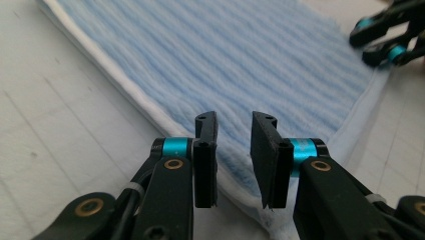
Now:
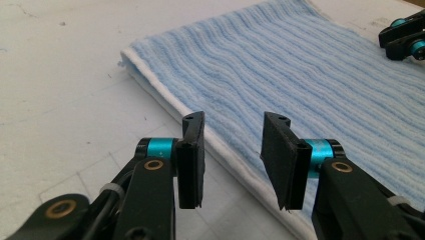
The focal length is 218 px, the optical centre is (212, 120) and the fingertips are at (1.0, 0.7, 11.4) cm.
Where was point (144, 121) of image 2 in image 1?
[57, 65]
